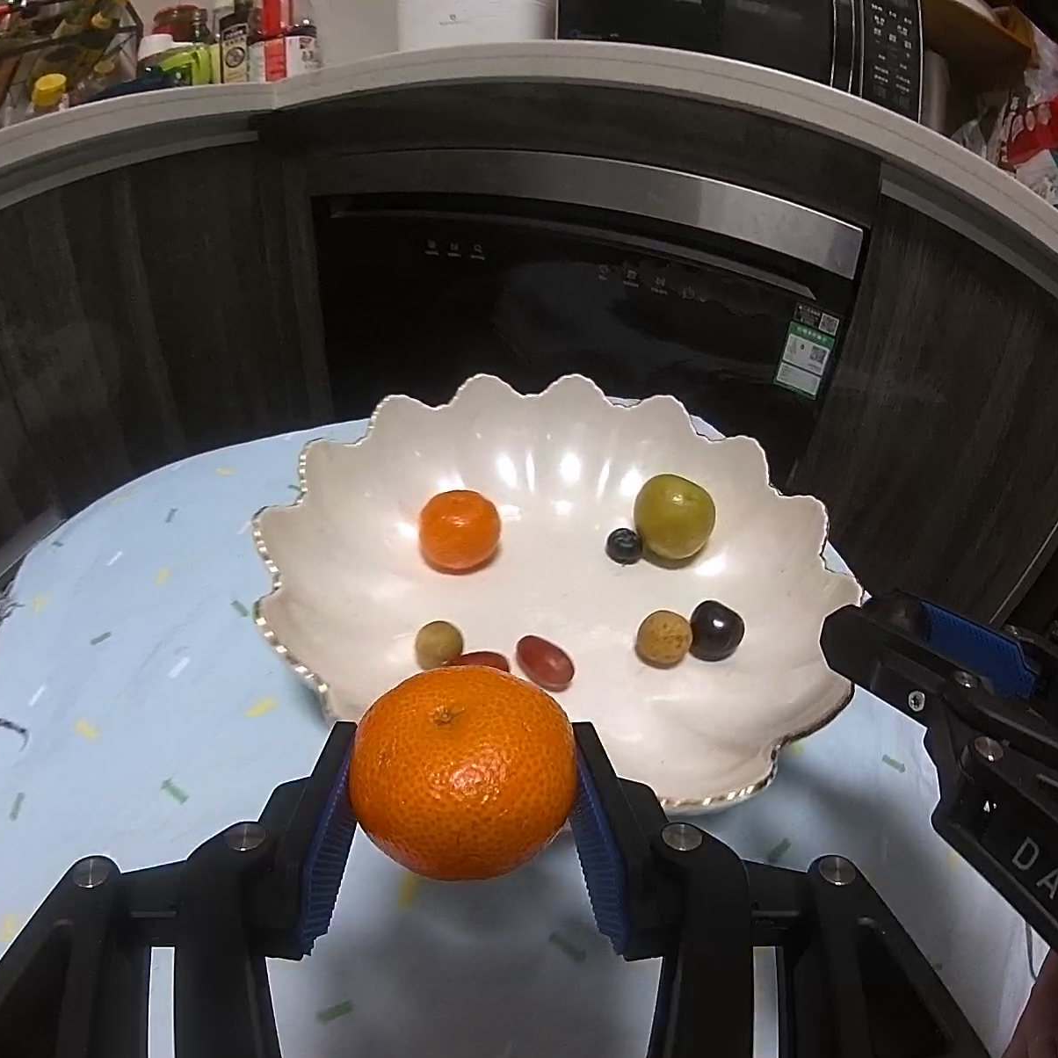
How wide is the small orange mandarin at pixel (x=460, y=779) from the gripper's point of view (centimetres)?
4.3
How far does the camera sit from the bowl at pixel (x=563, y=461) (centimetres)?
33.5
Give me the depth of the green round fruit at pixel (x=676, y=518). (Unit: centimetres)
27.5
